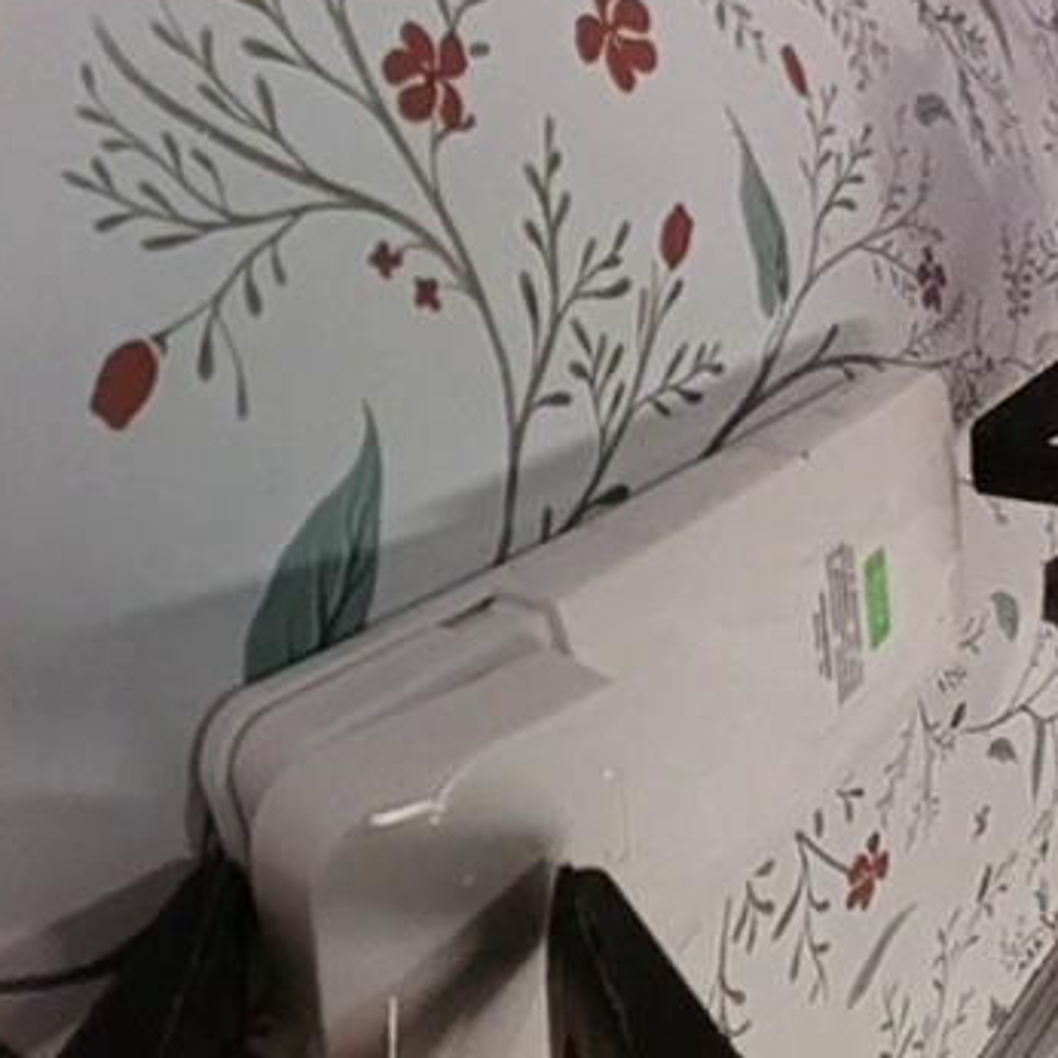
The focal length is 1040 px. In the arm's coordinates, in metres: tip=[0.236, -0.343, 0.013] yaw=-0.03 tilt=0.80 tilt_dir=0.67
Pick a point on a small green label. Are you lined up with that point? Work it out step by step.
Small green label: pixel (876, 564)
Where the gripper would land if it went straight down: (398, 921)
Gap right in the picture ≈ 0.086 m
Gap up in the picture ≈ 0.029 m
Picture right, in the arm's axes = (cos(yaw), sin(yaw)) = (cos(-0.03), sin(-0.03)) = (1.000, -0.030)
Picture up, in the arm's axes = (-sin(yaw), cos(yaw)) = (0.030, 1.000)
Move = gap right * picture right + gap up * picture up = 0.086 * (1.000, -0.030) + 0.029 * (0.030, 1.000) = (0.087, 0.026) m
New position = tip + move = (0.236, -0.343) + (0.087, 0.026) = (0.323, -0.317) m
Distance to move = sqrt(0.087^2 + 0.026^2) = 0.091 m
Lined up (within 0.02 m)? 0.091 >= 0.02, so no
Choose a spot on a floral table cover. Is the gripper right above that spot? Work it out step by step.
Floral table cover: pixel (108, 169)
Where the gripper would land if it went straight down: (398, 921)
Gap right in the picture ≈ -0.024 m
Gap up in the picture ≈ 0.072 m
Picture right, in the arm's axes = (cos(yaw), sin(yaw)) = (cos(-0.03), sin(-0.03)) = (1.000, -0.030)
Picture up, in the arm's axes = (-sin(yaw), cos(yaw)) = (0.030, 1.000)
Move = gap right * picture right + gap up * picture up = -0.024 * (1.000, -0.030) + 0.072 * (0.030, 1.000) = (-0.022, 0.073) m
New position = tip + move = (0.236, -0.343) + (-0.022, 0.073) = (0.214, -0.270) m
Distance to move = sqrt((-0.022)^2 + 0.073^2) = 0.076 m
Lined up (within 0.02 m)? 0.076 >= 0.02, so no
